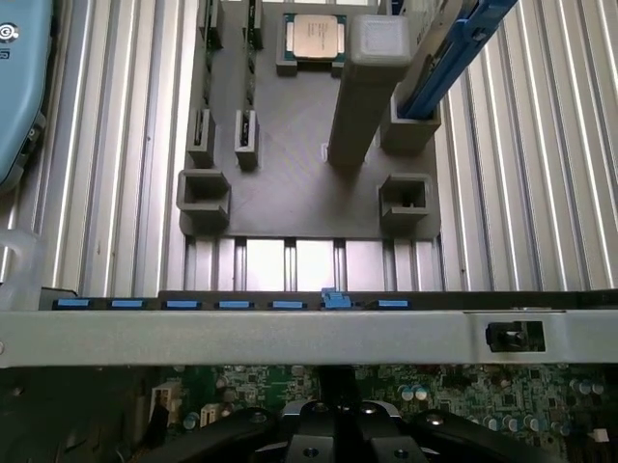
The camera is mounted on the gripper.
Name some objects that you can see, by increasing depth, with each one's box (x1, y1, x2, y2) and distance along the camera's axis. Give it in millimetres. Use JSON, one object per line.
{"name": "metal server chassis", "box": [0, 288, 618, 368], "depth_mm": 122}
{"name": "blue plastic part", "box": [56, 298, 90, 308], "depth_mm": 141}
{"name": "blue plastic part", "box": [111, 299, 144, 310], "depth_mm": 142}
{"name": "blue plastic part", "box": [165, 300, 201, 310], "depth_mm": 144}
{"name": "clear plastic part", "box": [0, 230, 44, 312], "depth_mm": 148}
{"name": "blue plastic part", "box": [322, 287, 353, 310], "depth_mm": 156}
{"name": "blue plastic part", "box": [399, 0, 518, 120], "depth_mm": 203}
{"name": "green circuit board", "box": [162, 366, 618, 461], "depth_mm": 262}
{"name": "CPU processor chip", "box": [292, 14, 340, 60], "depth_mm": 323}

